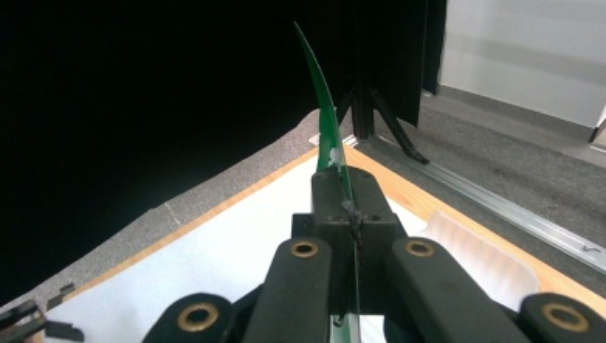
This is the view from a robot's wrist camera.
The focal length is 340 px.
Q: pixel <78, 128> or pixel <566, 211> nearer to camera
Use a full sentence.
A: Between pixel <78, 128> and pixel <566, 211>, the one that comes first in depth is pixel <78, 128>.
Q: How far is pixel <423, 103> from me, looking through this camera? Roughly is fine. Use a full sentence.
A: The camera is separated from pixel <423, 103> by 1.87 m.
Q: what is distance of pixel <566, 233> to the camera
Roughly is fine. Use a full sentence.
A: The camera sees pixel <566, 233> at a depth of 1.12 m.
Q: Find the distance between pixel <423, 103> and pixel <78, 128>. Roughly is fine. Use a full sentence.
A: Measured in 3D, the distance from pixel <423, 103> to pixel <78, 128> is 1.62 m.
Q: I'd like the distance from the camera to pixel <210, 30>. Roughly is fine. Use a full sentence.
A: The scene depth at pixel <210, 30> is 1.13 m.
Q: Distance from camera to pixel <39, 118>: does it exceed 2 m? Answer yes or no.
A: no
